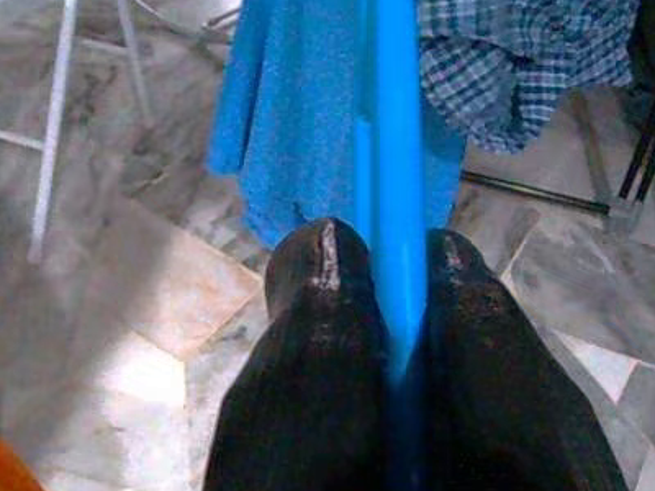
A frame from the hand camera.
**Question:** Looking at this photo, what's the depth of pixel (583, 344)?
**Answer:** Around 40.7 in.

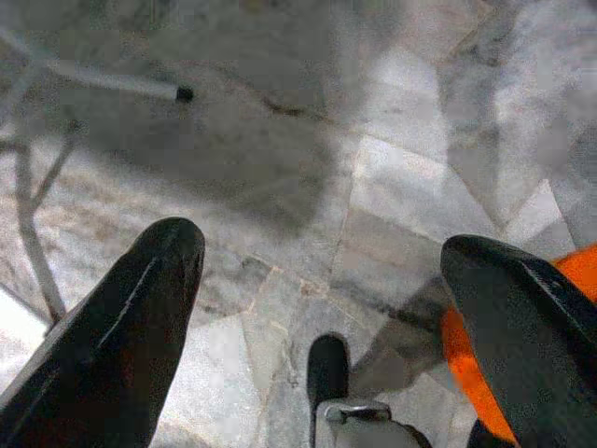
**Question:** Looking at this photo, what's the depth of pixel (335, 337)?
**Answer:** Around 25.5 in.

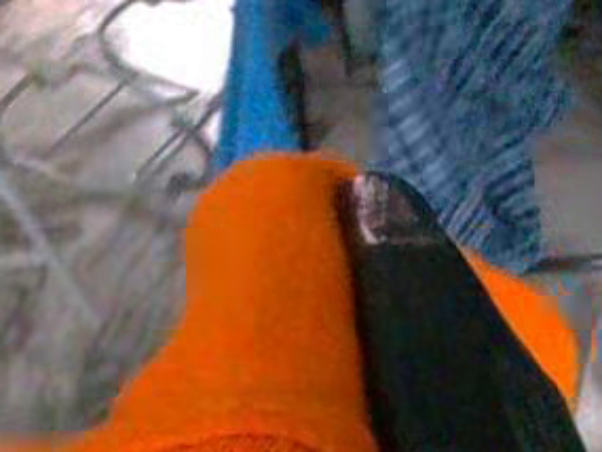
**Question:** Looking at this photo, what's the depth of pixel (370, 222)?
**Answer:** Around 3.2 in.

